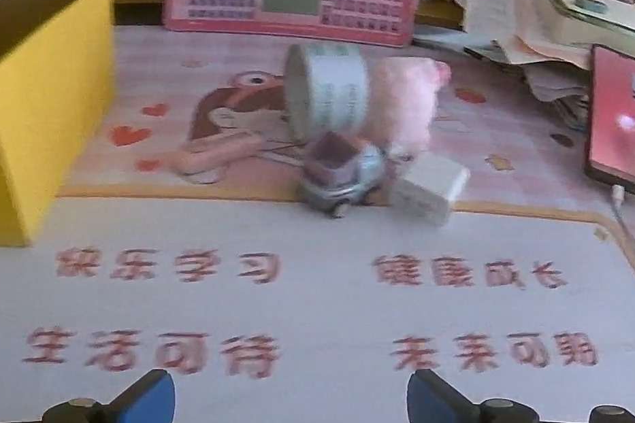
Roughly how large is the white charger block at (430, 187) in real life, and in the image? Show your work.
True span: about 4.1 cm
Edge pixels: (402, 173), (456, 200)
Span in pixels = sqrt((456 - 402)^2 + (200 - 173)^2) = 60 px
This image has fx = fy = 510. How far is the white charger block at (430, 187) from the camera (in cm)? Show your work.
Distance = focal length * true span / span in pixels = 510 * 4.1 / 60 = 34.9 cm
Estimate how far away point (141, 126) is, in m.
0.413
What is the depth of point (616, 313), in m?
0.297
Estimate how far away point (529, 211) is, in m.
0.370
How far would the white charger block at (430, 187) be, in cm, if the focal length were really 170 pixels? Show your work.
Distance = focal length * true span / span in pixels = 170 * 4.1 / 60 = 11.6 cm
